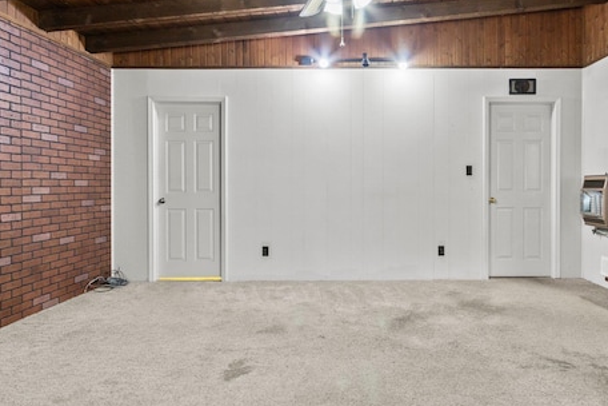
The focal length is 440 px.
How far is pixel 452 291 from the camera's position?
4.36m

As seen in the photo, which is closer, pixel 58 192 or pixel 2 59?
pixel 2 59

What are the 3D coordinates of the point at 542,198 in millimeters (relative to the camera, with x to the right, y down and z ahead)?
(2772, -52, 4795)

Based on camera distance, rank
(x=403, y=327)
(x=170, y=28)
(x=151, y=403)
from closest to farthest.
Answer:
(x=151, y=403) < (x=403, y=327) < (x=170, y=28)

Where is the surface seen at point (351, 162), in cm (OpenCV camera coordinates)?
(56, -47, 496)

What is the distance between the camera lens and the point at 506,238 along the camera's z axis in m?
4.87

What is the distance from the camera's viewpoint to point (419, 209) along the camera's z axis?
4.90m

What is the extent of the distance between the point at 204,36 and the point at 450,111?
9.25 feet

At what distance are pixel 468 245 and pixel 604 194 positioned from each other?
1.48 meters

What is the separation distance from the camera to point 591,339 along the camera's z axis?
290 centimetres

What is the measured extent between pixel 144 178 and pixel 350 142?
2.37m

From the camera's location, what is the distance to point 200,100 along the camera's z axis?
5.09 m

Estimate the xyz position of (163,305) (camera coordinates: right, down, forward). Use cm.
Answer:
(-127, 93, 422)

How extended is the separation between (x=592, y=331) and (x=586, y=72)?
304cm

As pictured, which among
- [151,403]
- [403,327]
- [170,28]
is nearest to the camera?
[151,403]

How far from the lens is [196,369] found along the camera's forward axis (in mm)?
2745

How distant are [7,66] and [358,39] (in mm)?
3284

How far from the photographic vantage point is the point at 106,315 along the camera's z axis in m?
3.93

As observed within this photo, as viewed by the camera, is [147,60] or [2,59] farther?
[147,60]

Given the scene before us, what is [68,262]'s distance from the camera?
448 cm

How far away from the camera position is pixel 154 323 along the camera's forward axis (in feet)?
12.0

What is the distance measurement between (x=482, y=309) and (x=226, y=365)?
7.37 ft

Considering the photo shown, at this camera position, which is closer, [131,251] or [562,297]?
[562,297]
